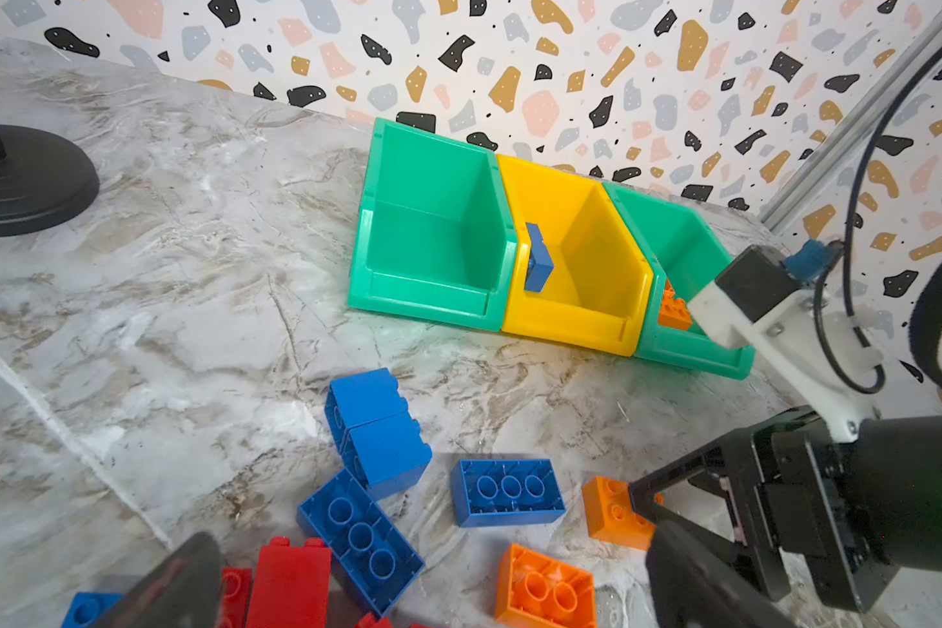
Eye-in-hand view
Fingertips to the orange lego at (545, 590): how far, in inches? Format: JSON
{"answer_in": 6.4}

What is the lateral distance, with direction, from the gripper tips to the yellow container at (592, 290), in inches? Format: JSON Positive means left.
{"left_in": -6.1}

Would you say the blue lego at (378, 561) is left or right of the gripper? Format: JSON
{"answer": "left"}

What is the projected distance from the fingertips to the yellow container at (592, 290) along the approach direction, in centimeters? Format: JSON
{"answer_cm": 31.9}

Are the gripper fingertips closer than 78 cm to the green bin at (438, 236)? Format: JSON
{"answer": true}

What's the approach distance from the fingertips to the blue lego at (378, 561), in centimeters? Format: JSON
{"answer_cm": 7.6}

